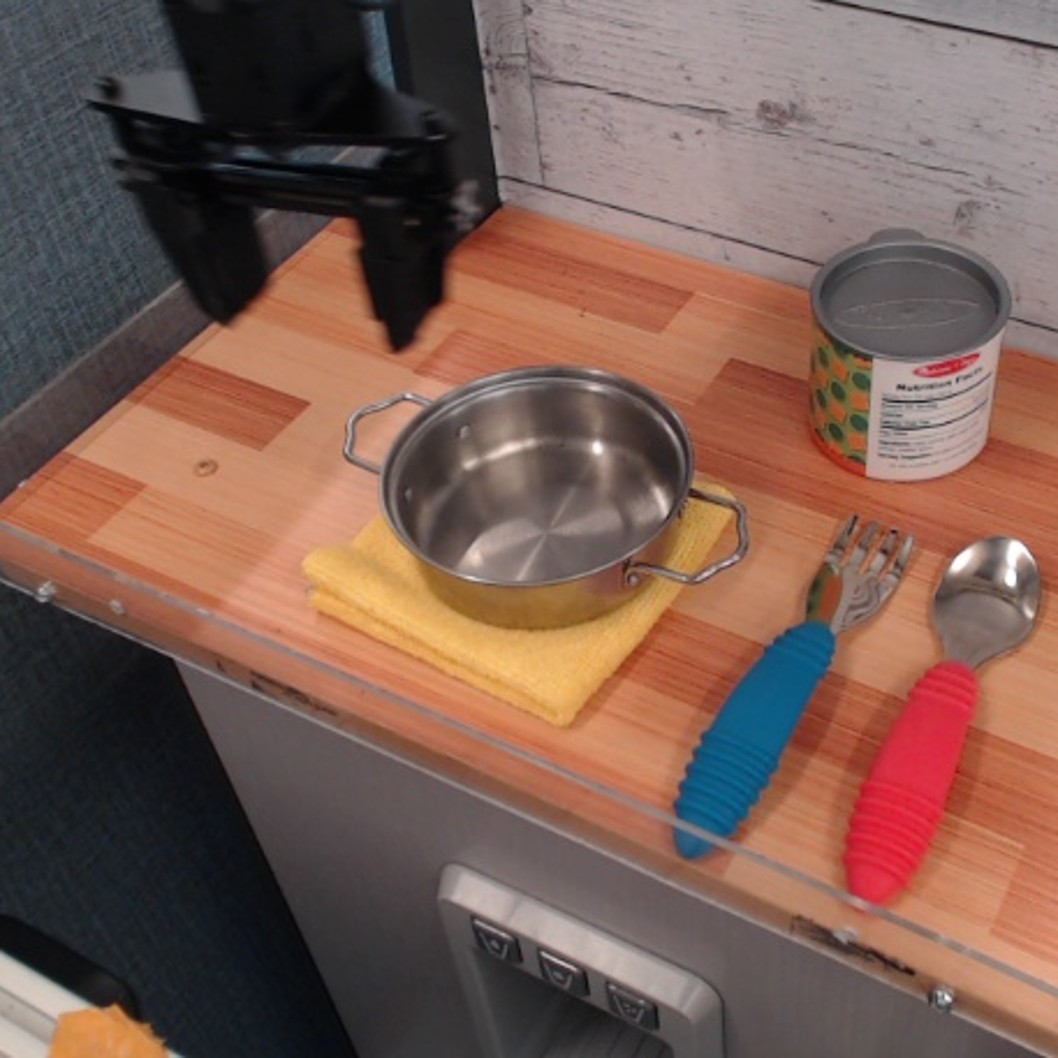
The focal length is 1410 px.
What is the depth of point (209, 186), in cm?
37.7
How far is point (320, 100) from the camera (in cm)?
35.7
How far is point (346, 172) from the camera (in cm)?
37.0
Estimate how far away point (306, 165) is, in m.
0.37
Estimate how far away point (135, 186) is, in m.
0.37
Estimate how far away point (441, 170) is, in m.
0.36
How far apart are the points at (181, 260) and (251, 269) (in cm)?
2.7
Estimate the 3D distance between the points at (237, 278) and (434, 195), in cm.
8.0
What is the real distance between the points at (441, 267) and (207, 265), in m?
0.06
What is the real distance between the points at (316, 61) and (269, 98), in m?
0.02
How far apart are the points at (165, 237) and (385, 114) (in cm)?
7.5
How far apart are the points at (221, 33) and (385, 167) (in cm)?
4.9
